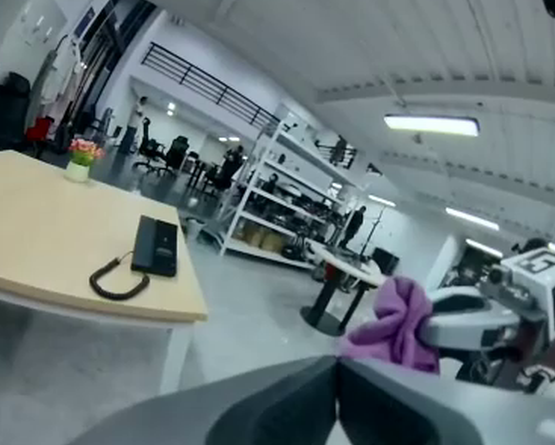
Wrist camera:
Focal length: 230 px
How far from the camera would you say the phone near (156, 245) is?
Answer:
approx. 2.0 ft
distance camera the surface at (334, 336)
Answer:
approx. 6.7 ft
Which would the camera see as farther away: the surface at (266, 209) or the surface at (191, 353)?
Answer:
the surface at (266, 209)
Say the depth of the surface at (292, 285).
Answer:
approx. 10.0 ft
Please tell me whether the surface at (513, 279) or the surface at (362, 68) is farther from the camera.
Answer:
the surface at (362, 68)
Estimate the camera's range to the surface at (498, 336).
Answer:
approx. 0.4 ft
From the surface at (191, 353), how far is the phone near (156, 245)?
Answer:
approx. 3.2 ft
